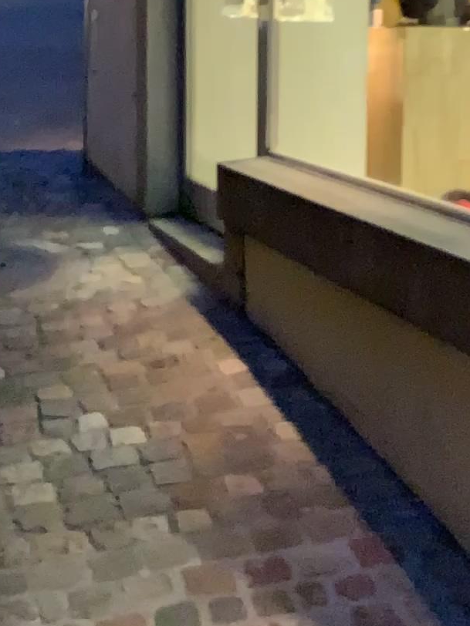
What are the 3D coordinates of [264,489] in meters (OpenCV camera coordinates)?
(0.06, 0.37, 2.70)

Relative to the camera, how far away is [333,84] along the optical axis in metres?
3.54

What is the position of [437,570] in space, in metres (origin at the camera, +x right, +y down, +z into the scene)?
(0.38, 0.48, 2.36)

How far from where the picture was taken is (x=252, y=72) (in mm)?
3935

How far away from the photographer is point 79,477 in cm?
276

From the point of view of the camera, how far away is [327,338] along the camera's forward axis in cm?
309

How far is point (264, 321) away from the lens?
11.7 ft

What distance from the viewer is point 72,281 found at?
405cm

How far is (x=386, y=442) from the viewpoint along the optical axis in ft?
9.05

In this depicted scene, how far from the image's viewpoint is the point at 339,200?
2931 millimetres

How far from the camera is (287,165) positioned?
343 cm
